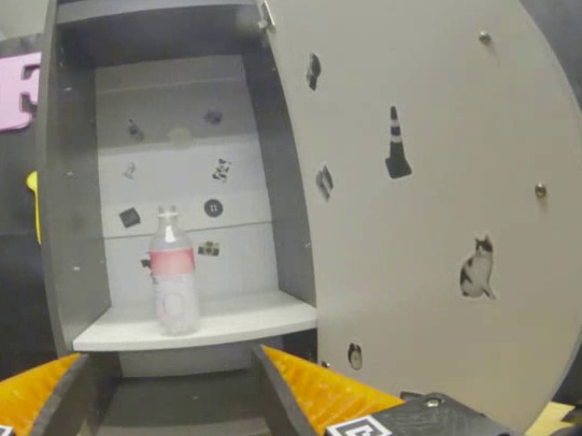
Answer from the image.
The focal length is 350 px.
[request] Say the depth of the shelf at <239, 322>.
(A) 197 mm (B) 504 mm (C) 315 mm (D) 123 mm
[reply] B
[request] Can you tell how far the cabinet door at <430, 159> is from the camera?
(A) 513 mm (B) 355 mm (C) 245 mm (D) 742 mm
[reply] C
[request] Along the viewing direction, how far away is the lone bottle at <174, 272>?
(A) 446 mm (B) 837 mm (C) 237 mm
[reply] A
[request] Estimate the camera's range to the spot at <446, 291>.
(A) 238 mm (B) 127 mm
[reply] A
[request] How do the spot at <250, 28> and the spot at <87, 261> compare, which is closer to the camera?
(A) the spot at <250, 28> (B) the spot at <87, 261>
[reply] B
[request] i need the depth for the spot at <379, 186>
(A) 162 mm (B) 321 mm (C) 634 mm
[reply] B
